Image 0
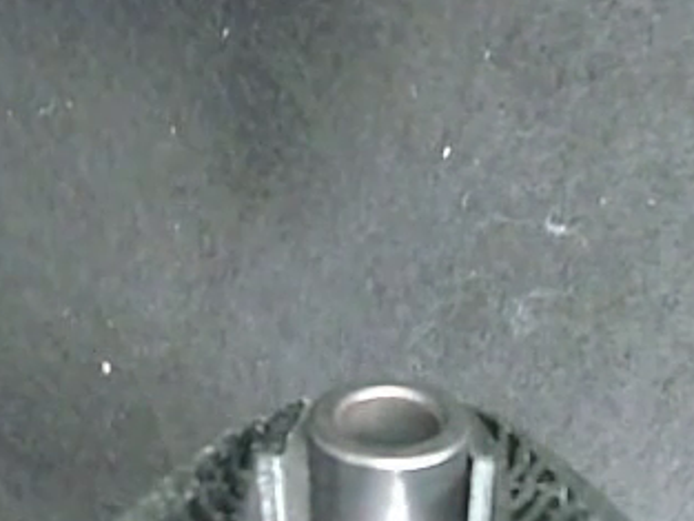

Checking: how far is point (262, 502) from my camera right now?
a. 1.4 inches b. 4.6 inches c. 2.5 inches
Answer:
b
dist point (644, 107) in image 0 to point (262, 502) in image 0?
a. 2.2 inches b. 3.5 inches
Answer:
b
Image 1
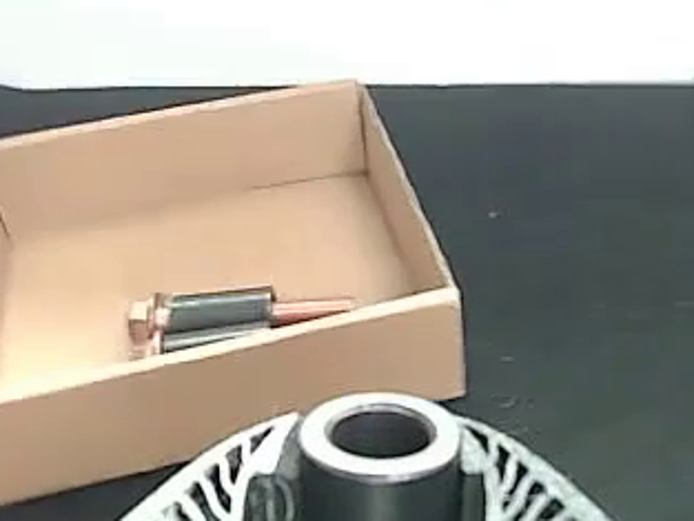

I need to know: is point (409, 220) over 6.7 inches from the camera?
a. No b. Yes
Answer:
b
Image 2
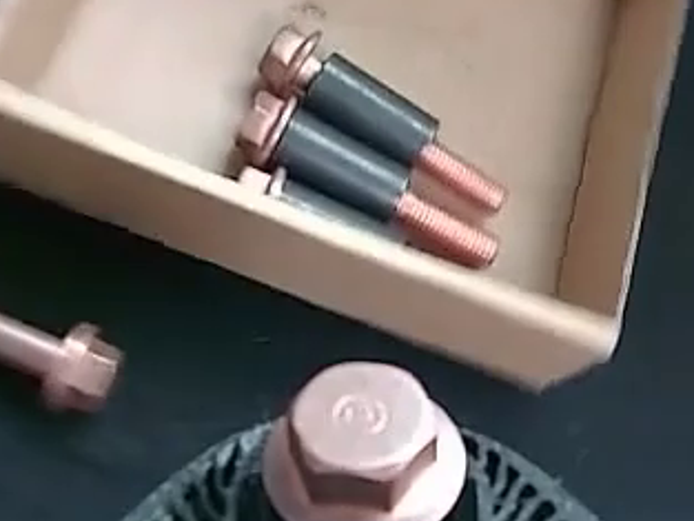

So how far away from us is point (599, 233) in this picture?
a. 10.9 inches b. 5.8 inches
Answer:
a
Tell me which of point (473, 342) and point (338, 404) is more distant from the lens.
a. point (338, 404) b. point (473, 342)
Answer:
b
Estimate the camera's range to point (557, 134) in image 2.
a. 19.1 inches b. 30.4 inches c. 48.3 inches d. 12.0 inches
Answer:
d
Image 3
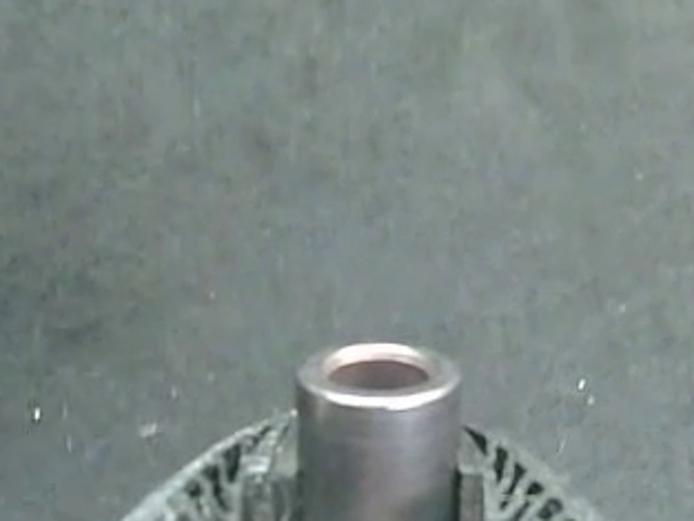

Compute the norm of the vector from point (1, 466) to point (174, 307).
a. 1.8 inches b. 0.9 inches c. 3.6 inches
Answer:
a
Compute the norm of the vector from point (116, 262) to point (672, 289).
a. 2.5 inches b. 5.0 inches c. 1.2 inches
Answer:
b
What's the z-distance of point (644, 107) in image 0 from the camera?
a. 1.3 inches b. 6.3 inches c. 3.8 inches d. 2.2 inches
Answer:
b
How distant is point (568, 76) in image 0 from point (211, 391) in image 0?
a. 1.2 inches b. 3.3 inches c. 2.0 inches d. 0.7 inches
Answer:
b
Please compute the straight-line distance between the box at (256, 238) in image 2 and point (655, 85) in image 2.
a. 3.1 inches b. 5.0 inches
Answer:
b
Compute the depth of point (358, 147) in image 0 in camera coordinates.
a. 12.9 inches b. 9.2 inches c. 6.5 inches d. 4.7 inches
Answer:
c
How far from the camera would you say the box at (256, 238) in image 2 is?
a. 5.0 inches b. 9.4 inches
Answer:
b
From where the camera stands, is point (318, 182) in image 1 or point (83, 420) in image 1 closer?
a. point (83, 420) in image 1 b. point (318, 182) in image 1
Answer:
a
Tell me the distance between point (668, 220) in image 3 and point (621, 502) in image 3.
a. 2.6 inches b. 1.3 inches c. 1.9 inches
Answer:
a
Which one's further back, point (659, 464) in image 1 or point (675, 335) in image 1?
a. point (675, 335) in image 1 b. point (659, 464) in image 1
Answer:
a
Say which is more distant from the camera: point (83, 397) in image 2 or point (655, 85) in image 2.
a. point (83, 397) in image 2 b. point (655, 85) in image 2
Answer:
b
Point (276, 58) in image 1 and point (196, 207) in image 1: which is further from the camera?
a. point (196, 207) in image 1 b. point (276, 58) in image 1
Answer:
b
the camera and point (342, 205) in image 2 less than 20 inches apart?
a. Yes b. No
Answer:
a
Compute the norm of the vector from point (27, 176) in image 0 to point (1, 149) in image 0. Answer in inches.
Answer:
0.2 inches.
